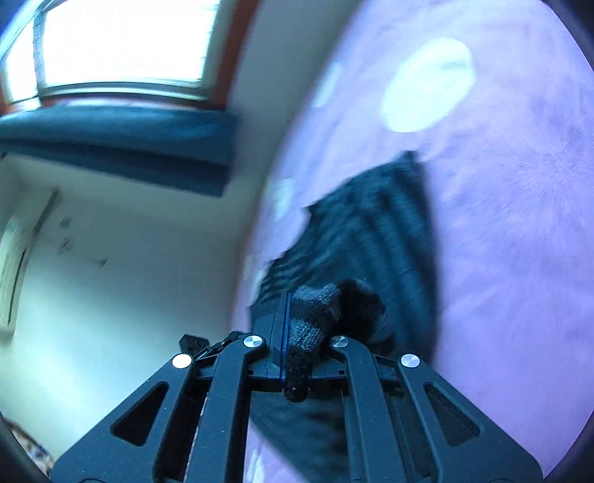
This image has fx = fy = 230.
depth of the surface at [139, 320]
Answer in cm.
~104.2 centimeters
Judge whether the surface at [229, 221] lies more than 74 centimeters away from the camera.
yep
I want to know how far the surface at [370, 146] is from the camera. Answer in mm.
~198 millimeters
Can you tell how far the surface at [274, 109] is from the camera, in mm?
~610 millimeters
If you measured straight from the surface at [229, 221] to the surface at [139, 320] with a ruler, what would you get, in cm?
~79.5 centimeters
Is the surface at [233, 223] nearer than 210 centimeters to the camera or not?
yep
